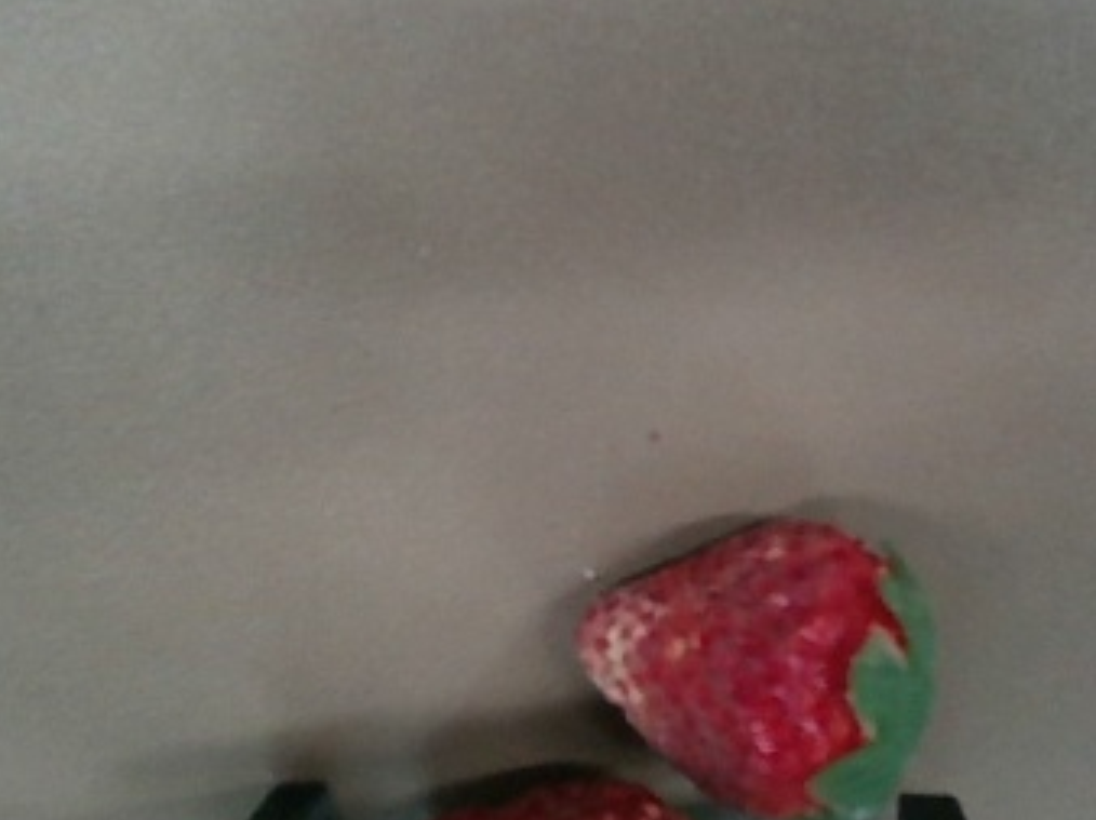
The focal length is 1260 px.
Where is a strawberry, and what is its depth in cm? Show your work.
Position in the image: (770, 656)
Edges: (588, 669), (932, 669)
Size in the image = 932 - 588 = 344 px
True size ≈ 3.7 cm
Distance from the camera = focal length · true size / size in the image = 1260 · 3.7 / 344 = 13.6 cm
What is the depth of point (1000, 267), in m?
0.13
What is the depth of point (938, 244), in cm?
13.2
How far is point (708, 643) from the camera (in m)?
0.13
